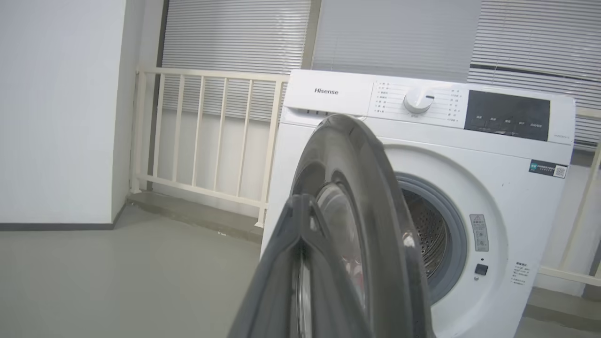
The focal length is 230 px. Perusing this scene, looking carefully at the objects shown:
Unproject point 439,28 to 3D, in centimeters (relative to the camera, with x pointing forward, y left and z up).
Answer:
(107.6, -67.6, 66.2)

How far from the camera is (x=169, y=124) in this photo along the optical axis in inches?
57.83

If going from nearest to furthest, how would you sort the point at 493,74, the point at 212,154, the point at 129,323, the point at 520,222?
1. the point at 520,222
2. the point at 129,323
3. the point at 493,74
4. the point at 212,154

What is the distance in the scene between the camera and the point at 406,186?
1.639ft

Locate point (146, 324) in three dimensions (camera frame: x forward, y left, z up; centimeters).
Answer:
(76.2, 52.3, -54.5)

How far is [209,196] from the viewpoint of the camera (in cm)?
157.6

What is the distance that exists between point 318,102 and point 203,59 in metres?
1.202

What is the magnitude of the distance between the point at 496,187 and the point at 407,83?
0.269 meters

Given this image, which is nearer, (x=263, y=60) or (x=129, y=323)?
(x=129, y=323)

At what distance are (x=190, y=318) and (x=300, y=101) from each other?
0.854 meters

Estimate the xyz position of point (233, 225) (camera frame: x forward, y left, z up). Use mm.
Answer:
(1421, 409, -375)

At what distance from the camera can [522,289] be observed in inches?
16.92

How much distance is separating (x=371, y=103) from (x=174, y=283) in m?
1.052

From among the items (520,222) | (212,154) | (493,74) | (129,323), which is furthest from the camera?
(212,154)

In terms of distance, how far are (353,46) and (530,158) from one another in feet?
3.245

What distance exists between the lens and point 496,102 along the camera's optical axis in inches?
17.01

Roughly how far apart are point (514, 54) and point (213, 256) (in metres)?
1.755

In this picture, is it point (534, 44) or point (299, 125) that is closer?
point (299, 125)

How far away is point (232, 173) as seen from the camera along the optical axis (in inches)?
55.49

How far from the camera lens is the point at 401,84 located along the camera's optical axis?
0.480 meters

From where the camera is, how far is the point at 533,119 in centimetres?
41.5

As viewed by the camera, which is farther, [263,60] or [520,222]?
[263,60]

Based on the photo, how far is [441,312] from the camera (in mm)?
492
